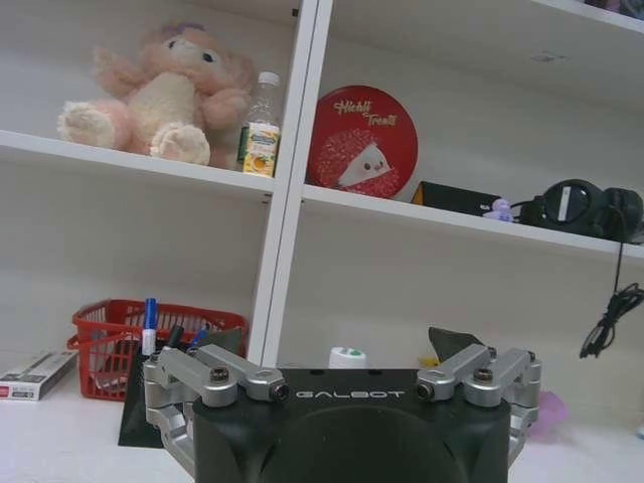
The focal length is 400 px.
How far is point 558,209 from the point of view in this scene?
0.652 meters

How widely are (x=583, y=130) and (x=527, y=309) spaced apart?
1.356 ft

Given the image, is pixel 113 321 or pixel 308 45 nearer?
pixel 308 45

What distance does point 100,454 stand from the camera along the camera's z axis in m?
0.438

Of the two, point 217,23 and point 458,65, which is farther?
point 458,65

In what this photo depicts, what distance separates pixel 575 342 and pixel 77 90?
1131mm

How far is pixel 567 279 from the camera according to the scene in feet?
2.851

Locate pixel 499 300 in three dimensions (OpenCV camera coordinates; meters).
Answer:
(0.391, 0.120, 0.843)

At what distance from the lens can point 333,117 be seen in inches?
27.29

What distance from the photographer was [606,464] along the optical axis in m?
0.614

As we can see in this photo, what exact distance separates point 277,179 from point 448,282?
47.4 cm

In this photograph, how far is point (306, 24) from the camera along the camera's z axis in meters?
0.518

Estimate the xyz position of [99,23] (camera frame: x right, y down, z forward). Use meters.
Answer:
(-0.386, -0.392, 0.692)

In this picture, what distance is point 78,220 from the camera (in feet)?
2.287

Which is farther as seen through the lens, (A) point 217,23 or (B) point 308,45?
(A) point 217,23

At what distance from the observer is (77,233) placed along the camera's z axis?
698mm

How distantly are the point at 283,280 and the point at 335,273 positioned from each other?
270 mm

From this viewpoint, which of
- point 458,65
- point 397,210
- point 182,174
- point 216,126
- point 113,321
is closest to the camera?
point 182,174

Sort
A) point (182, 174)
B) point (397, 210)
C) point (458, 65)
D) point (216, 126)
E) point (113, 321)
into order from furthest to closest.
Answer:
1. point (458, 65)
2. point (113, 321)
3. point (216, 126)
4. point (397, 210)
5. point (182, 174)

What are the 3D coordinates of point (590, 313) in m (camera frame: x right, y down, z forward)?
(0.615, 0.155, 0.882)

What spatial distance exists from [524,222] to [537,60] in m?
0.302

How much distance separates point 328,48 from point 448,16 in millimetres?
229

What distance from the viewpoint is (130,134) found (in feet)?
1.842
